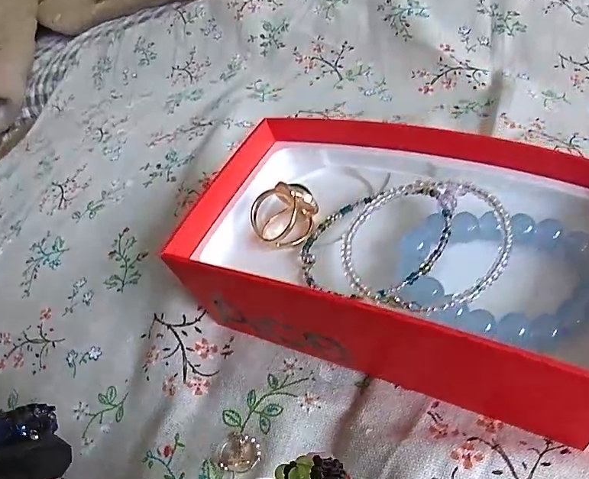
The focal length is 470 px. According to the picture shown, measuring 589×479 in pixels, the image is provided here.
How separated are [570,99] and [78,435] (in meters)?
0.380

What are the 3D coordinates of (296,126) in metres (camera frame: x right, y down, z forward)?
(0.001, -0.056, 0.228)

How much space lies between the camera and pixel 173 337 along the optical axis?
0.724ft

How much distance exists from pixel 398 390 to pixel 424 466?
0.037 meters

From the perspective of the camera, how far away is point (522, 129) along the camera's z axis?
10.39 inches

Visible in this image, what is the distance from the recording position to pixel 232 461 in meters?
0.176

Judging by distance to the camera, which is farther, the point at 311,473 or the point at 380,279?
the point at 380,279

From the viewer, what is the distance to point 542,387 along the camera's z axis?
120 mm

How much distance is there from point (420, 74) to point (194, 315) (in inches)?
9.99

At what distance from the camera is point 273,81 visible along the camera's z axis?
1.349 feet

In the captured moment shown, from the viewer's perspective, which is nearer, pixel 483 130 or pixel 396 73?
pixel 483 130

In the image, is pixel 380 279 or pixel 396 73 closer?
pixel 380 279

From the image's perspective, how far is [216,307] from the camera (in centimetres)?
21.1

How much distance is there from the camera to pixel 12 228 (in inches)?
14.05

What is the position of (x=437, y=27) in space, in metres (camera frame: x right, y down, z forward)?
(0.113, -0.182, 0.352)

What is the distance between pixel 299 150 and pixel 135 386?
0.461ft

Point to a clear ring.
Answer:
[241, 451]

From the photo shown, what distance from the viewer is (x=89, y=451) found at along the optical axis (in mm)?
198
